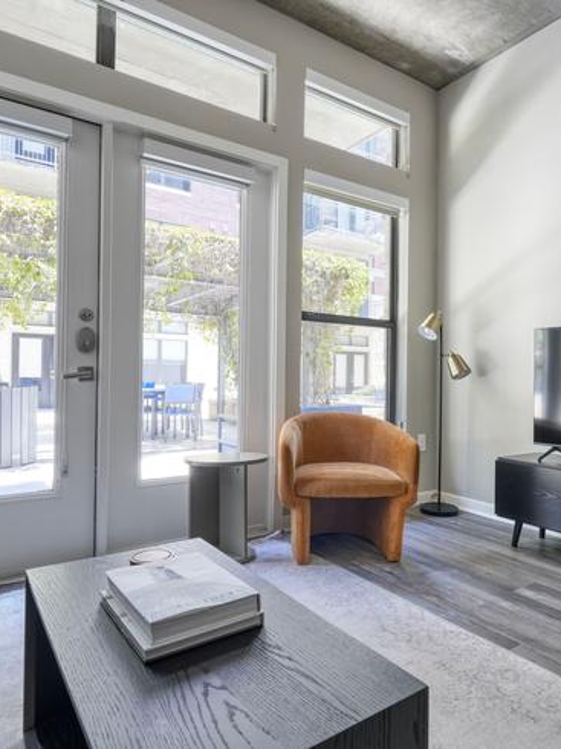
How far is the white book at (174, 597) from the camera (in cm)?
104.0
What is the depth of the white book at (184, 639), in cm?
99.3
